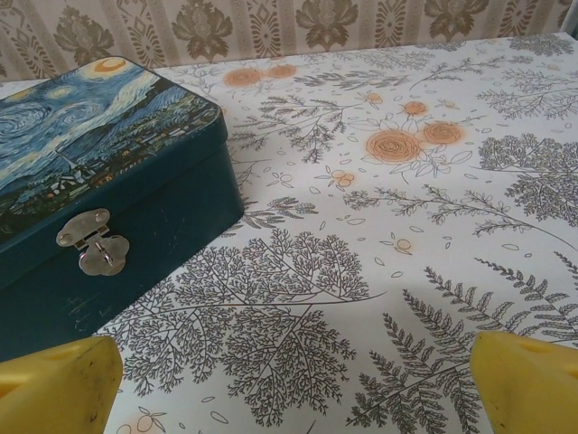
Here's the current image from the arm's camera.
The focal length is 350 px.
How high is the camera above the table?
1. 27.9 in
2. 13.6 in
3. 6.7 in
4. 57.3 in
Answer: 3.
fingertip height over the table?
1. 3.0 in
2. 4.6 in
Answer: 1.
